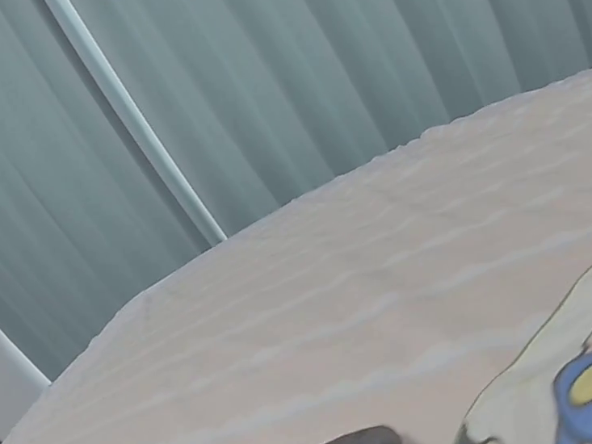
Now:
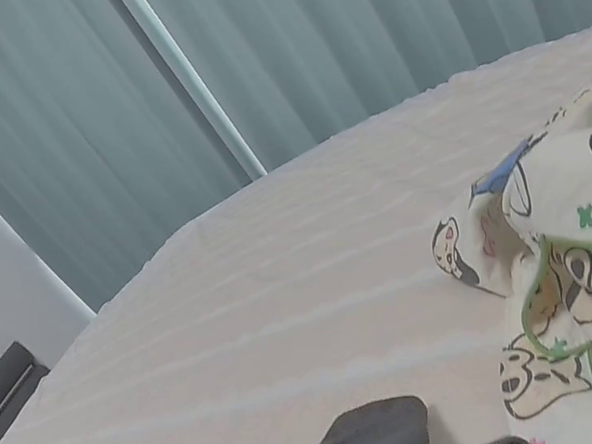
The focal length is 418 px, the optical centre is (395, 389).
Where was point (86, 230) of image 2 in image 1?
[41, 295]
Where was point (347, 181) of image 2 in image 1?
[305, 264]
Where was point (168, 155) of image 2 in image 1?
[123, 218]
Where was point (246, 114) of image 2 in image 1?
[205, 175]
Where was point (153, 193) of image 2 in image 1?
[108, 258]
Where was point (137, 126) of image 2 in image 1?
[92, 187]
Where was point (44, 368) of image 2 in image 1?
out of view
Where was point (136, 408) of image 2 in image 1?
out of view
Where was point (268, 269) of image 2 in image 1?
[197, 396]
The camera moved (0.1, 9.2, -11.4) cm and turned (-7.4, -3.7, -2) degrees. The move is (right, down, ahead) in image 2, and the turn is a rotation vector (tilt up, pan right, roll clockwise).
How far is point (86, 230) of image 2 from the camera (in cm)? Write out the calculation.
Match in image 1: (41, 295)
Lens distortion: too large to triangulate
Estimated depth ≈ 173.1 cm
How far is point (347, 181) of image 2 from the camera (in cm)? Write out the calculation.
Match in image 1: (305, 264)
Lens distortion: too large to triangulate
Estimated depth ≈ 55.3 cm
